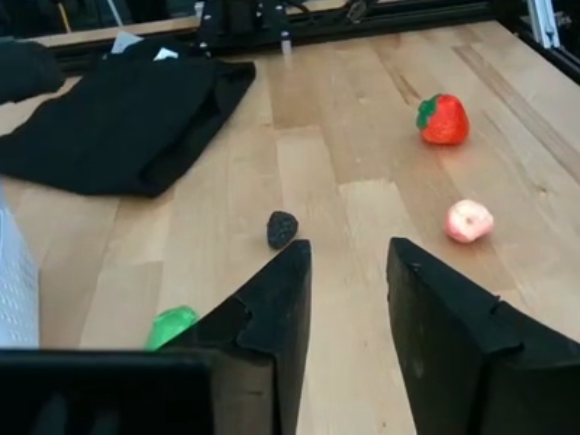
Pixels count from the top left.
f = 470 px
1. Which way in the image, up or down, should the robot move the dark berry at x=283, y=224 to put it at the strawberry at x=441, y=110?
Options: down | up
up
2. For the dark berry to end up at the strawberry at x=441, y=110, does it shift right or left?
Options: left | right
right
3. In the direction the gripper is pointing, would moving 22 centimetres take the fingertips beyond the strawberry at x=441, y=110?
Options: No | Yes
No
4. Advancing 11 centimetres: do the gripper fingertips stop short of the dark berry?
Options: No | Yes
Yes
